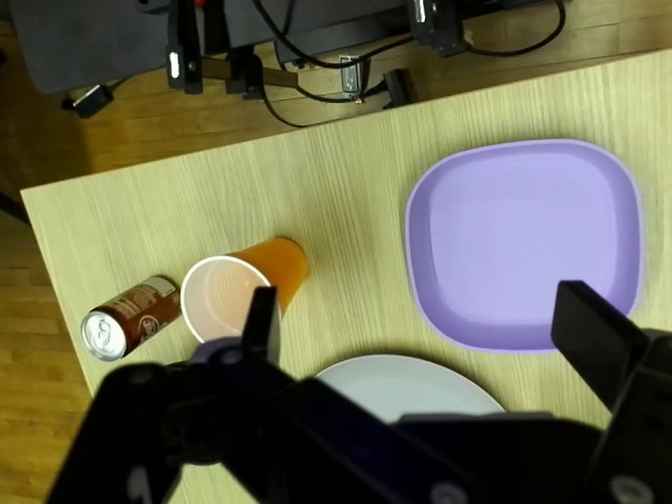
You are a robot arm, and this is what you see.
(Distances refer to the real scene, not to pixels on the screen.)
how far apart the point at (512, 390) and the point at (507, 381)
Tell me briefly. Around 1.0 cm, point to point.
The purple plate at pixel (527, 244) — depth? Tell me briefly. Maybe 45.7 cm.
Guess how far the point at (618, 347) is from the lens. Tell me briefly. The camera is 12.6 cm from the point at (618, 347).
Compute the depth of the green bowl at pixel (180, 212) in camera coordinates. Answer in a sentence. This image doesn't seem to have a green bowl in it.
